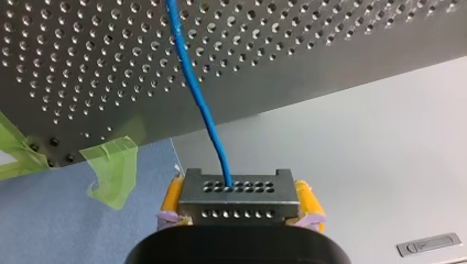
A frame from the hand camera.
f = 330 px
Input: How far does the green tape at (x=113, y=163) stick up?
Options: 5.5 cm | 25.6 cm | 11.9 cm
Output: 5.5 cm
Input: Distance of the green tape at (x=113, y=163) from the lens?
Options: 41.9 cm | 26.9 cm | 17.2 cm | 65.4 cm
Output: 41.9 cm
